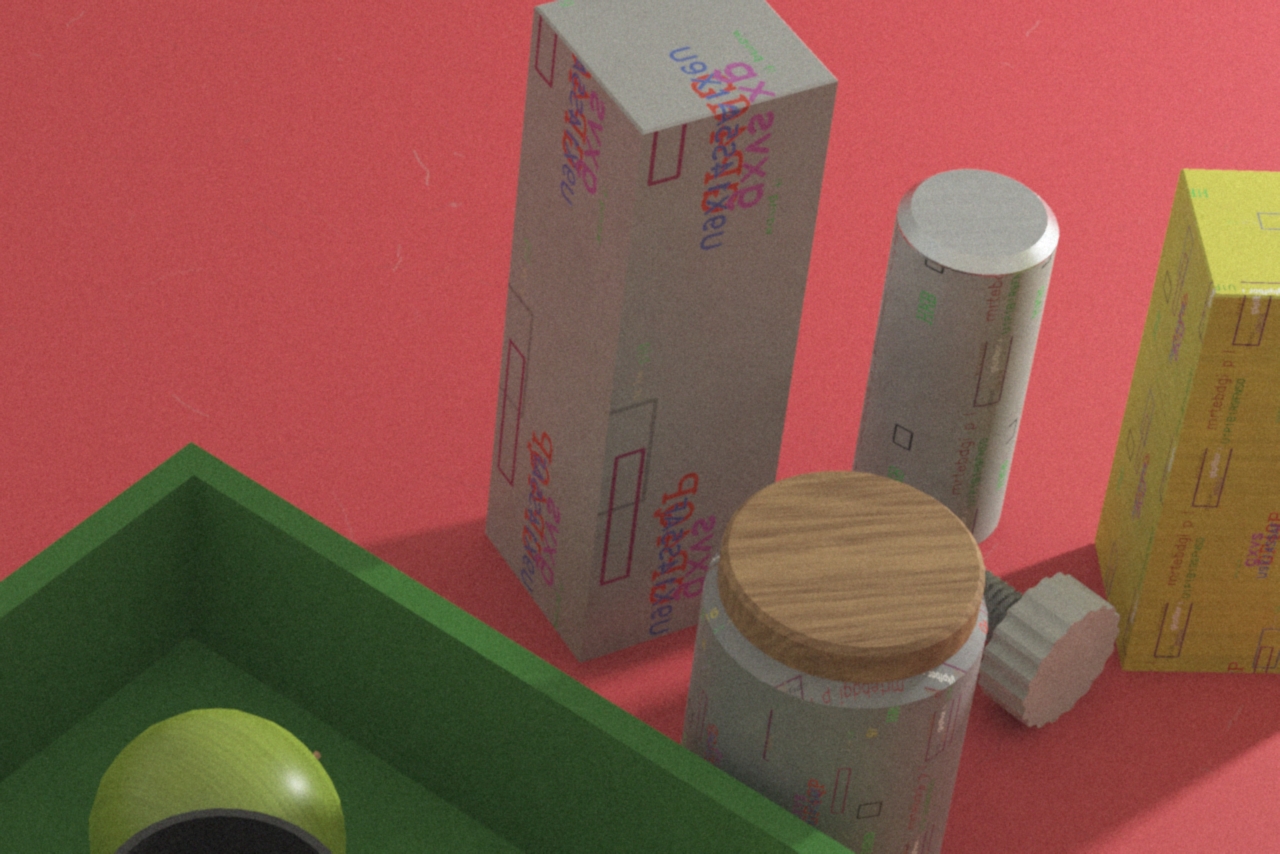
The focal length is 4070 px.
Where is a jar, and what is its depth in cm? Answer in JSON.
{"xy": [841, 656], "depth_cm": 117.5}
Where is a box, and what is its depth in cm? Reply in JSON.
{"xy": [650, 301], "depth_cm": 124.2}
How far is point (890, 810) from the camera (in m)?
1.22
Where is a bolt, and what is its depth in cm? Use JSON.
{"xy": [1044, 645], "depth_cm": 130.9}
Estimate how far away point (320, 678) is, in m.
1.29
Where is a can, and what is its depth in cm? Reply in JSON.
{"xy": [957, 340], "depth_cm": 132.4}
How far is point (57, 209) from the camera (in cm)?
148.9
